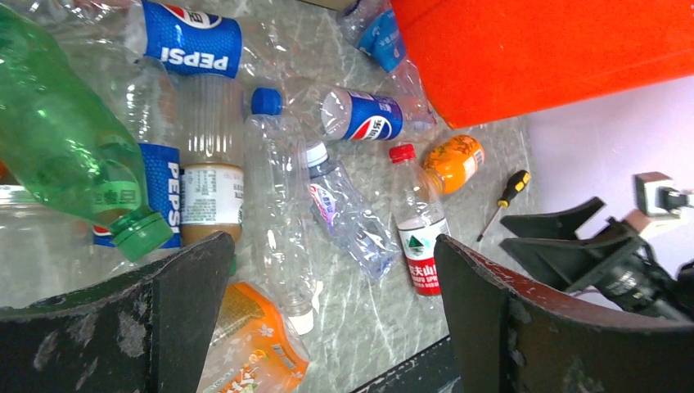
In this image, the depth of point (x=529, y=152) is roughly 0.75 meters.
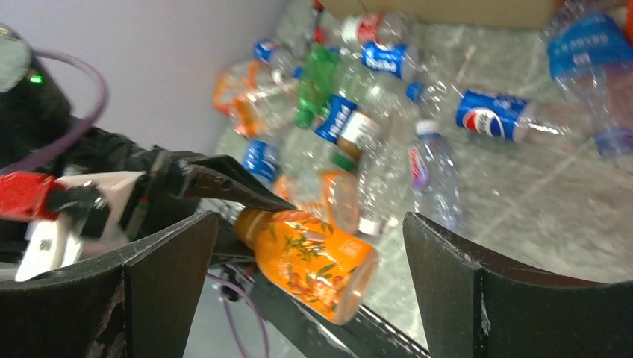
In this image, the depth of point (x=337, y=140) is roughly 0.54 meters.
